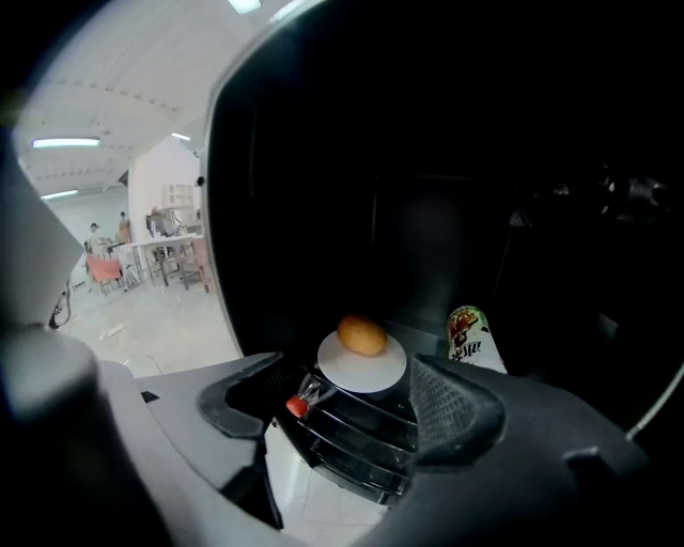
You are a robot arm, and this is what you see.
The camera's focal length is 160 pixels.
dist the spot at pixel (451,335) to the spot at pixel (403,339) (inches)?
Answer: 4.8 inches.
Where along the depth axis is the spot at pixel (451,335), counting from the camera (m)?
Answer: 0.258 metres.
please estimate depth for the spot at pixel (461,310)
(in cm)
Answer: 28.8 centimetres.
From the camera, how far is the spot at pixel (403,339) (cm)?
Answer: 35.7 centimetres.
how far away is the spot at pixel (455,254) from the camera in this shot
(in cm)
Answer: 29.4 centimetres.
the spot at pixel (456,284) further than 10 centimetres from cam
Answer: Yes.
